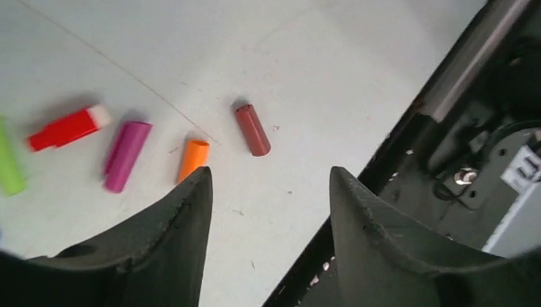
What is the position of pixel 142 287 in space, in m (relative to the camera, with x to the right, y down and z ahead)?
(-0.024, 0.025, 0.076)

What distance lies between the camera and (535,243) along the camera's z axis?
0.35 metres

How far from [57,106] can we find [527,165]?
347 mm

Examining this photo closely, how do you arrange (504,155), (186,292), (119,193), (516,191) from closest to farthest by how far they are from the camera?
(186,292)
(119,193)
(504,155)
(516,191)

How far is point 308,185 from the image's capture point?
10.59 inches

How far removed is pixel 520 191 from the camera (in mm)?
329

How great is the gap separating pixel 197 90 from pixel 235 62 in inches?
1.09

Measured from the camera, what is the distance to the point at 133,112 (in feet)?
0.73

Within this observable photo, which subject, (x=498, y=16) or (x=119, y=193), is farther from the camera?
(x=498, y=16)

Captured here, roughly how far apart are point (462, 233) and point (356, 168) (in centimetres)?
11.4

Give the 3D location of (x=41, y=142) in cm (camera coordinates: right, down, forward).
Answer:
(-11.6, -0.6, 20.2)

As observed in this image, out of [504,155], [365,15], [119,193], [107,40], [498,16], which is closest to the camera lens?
[107,40]

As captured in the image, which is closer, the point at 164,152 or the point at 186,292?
the point at 186,292

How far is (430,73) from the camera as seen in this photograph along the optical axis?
0.912 ft

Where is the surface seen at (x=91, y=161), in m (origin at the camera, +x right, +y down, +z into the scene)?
(-0.099, 0.004, 0.221)

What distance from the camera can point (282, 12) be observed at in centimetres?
23.3

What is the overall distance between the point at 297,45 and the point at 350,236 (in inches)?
6.19

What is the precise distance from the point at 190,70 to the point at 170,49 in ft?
0.05

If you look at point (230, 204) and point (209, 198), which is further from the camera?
point (230, 204)

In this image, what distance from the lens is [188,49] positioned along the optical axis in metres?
0.22

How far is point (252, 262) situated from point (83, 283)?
0.736 ft

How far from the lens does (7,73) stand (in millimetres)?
198

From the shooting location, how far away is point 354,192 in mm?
113
